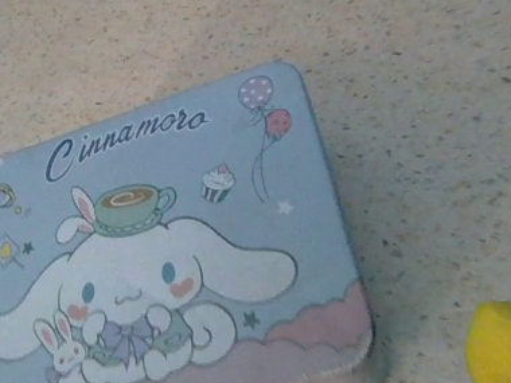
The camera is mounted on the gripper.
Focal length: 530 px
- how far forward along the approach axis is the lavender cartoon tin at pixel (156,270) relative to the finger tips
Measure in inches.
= 3.5
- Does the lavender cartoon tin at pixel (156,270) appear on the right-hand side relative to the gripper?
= nope
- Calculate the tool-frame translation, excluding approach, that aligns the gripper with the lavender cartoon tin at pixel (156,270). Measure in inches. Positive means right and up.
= [-0.7, -2.5]
